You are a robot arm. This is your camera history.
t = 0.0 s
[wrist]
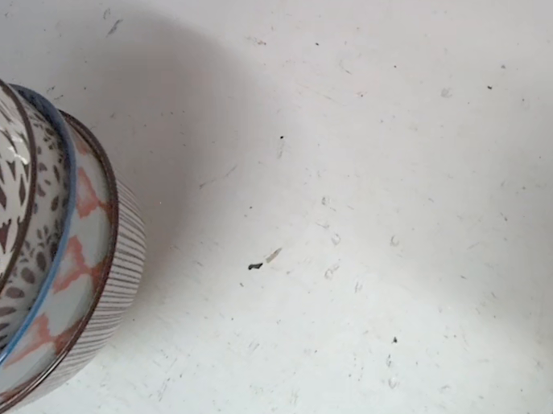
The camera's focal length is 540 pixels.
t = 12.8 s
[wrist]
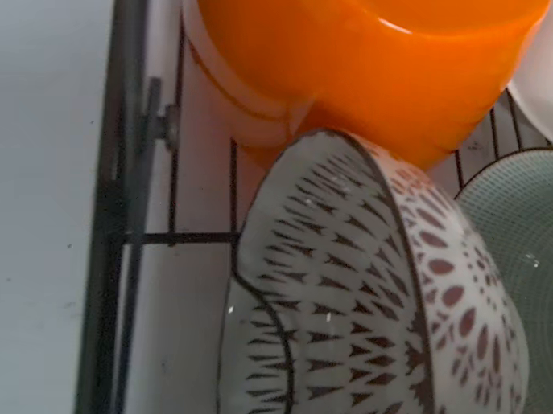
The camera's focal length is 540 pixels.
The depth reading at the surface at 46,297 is 7.9 inches.
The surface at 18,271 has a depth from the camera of 7.9 inches.
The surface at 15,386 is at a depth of 7.6 inches.
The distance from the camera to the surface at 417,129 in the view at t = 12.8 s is 6.7 inches.
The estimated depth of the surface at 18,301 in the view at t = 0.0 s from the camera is 8.7 inches.
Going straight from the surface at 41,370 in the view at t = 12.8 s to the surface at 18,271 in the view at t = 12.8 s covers 1.2 inches.
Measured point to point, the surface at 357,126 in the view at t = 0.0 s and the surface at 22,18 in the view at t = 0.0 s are 8.4 inches apart.
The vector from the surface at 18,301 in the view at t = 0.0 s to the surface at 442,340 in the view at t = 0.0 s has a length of 5.9 inches.
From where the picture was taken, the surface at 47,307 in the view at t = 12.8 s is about 7.9 inches away.
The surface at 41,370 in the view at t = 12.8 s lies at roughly 7.7 inches from the camera.
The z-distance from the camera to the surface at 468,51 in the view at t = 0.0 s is 9.6 inches.
